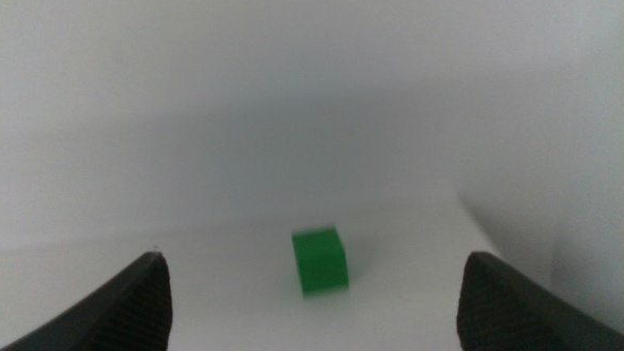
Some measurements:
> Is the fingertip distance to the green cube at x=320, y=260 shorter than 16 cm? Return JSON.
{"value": false}
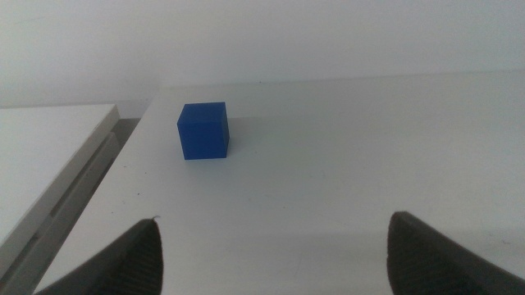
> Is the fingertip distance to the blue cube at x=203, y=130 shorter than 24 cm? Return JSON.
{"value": false}
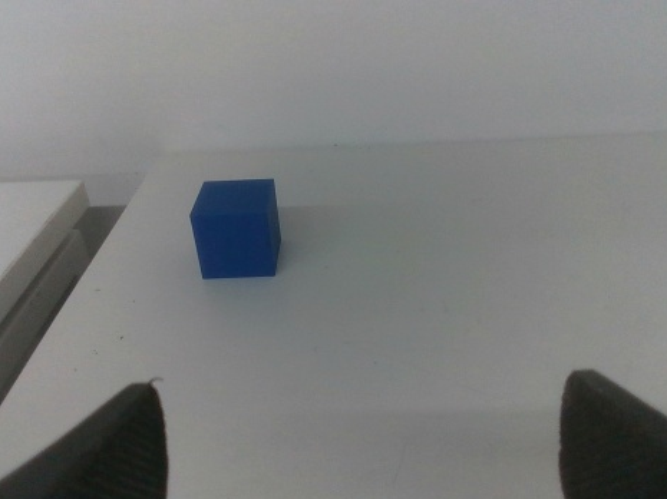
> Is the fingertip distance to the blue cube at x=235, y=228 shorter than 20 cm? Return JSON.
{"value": false}
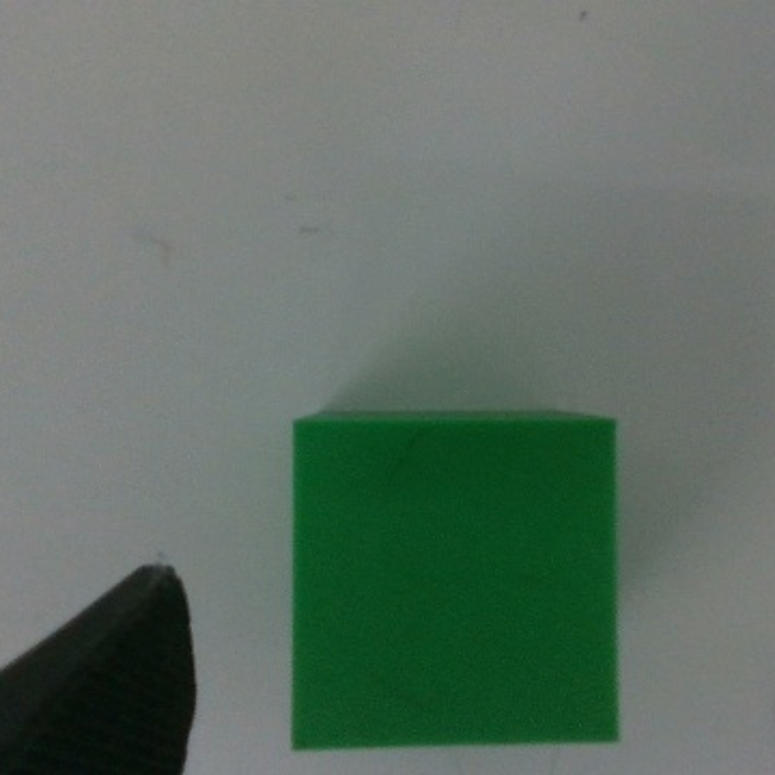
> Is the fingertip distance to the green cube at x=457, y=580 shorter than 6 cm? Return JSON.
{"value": true}
